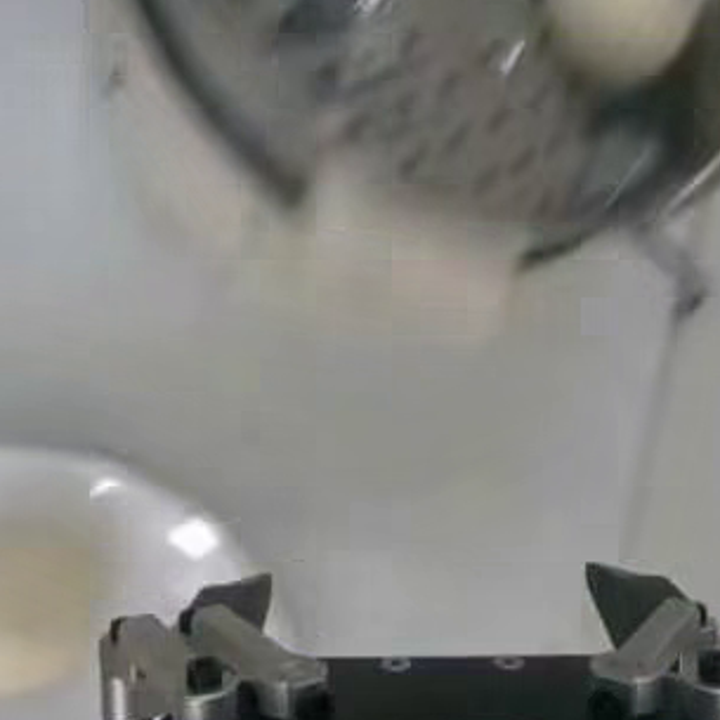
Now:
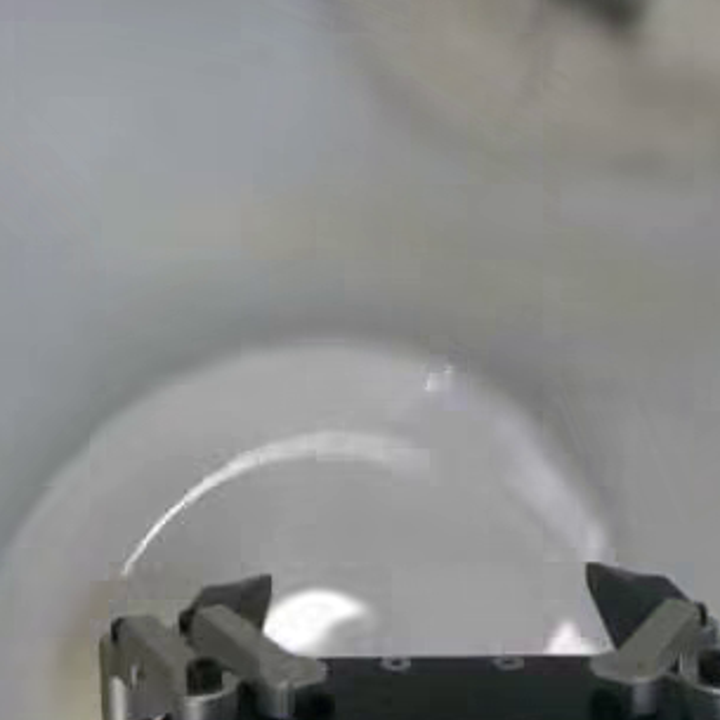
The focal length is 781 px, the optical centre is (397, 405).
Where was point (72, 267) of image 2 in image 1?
out of view
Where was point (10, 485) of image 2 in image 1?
out of view
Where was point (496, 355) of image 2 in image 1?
[222, 467]
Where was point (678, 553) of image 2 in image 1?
hidden
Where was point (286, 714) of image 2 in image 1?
on the gripper
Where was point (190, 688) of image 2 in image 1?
on the gripper
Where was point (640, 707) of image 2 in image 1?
on the gripper
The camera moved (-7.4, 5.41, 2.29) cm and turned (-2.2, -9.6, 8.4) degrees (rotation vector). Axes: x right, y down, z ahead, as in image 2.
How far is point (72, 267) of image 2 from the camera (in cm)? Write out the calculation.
Match in image 1: out of view, so can't triangulate
Depth by eye ≈ 37.3 cm
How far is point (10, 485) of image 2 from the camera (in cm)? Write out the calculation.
Match in image 1: out of view, so can't triangulate
Depth by eye ≈ 36.0 cm
